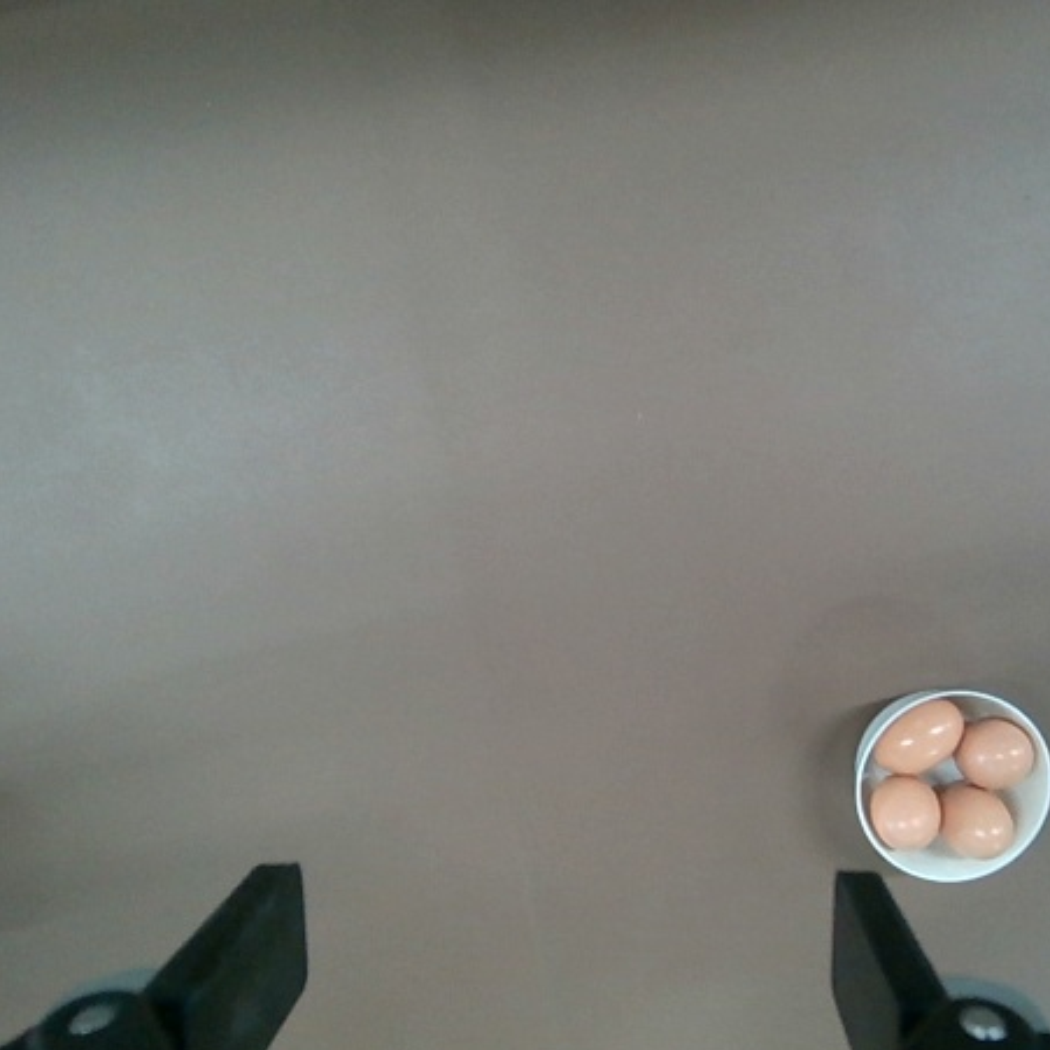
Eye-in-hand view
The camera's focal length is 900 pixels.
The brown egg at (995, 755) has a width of 0.04 m.
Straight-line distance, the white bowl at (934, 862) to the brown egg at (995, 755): 0.08 m.
